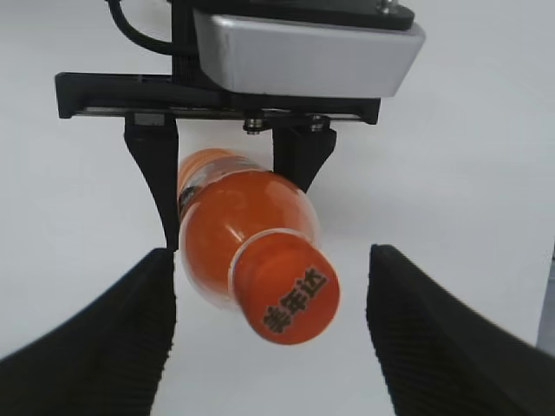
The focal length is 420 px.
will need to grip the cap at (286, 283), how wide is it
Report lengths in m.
0.03 meters.

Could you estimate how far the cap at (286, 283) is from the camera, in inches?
5 inches.

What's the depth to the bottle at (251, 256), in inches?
5 inches.

